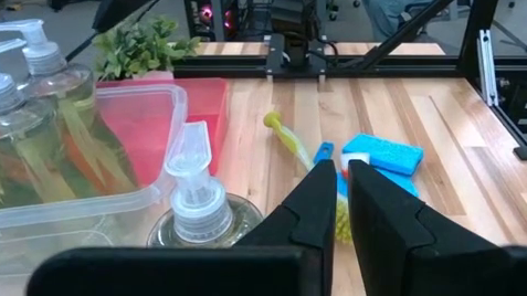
The TCP reaches the lone bottle at <199, 202> after a tool-frame translation of 6.1 cm left, 3.7 cm down and 4.3 cm forward.
